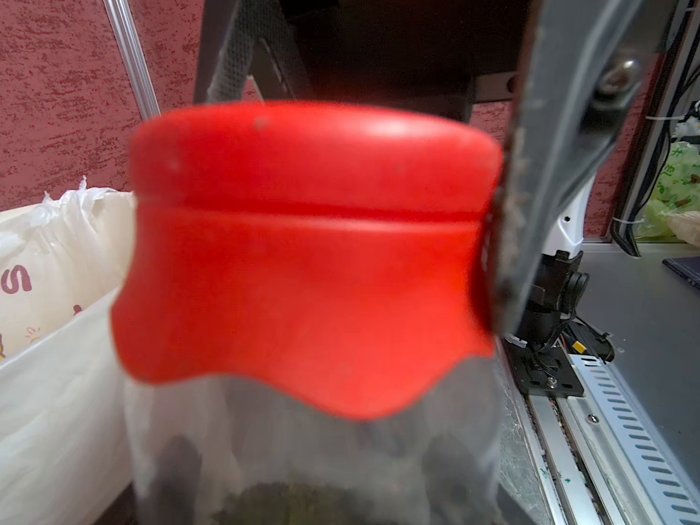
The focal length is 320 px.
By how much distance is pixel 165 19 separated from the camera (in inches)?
25.33

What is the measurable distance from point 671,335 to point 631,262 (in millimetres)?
202

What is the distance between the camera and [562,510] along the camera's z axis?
345 millimetres

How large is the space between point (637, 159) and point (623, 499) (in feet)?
1.863

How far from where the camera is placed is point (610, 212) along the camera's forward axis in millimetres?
729

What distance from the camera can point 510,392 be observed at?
45.3 cm

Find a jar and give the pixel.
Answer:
(303, 454)

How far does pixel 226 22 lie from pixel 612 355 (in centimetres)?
59.9

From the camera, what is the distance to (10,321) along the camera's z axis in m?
0.247

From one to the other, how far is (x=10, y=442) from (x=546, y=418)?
19.30 inches

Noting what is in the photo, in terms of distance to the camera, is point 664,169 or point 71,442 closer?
point 71,442

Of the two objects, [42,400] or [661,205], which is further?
[661,205]

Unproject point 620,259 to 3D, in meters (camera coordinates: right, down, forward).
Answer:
(0.516, -0.006, 0.695)

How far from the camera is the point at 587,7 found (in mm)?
56

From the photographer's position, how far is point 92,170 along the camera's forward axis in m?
0.584

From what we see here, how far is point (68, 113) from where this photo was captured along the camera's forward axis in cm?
53.6

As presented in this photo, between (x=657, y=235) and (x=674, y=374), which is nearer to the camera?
(x=674, y=374)

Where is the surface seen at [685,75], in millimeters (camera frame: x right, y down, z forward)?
(534, -283, 591)
